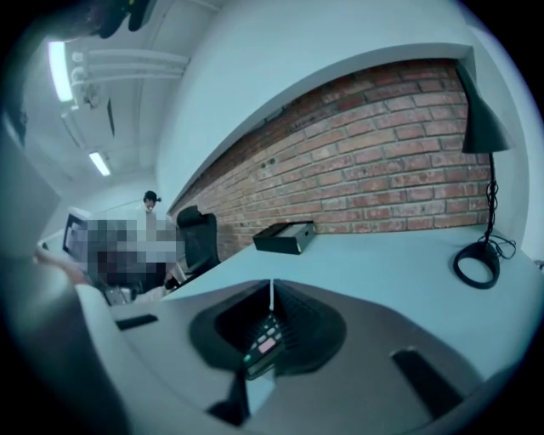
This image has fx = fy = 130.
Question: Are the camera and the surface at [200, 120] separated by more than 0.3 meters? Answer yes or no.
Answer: Yes

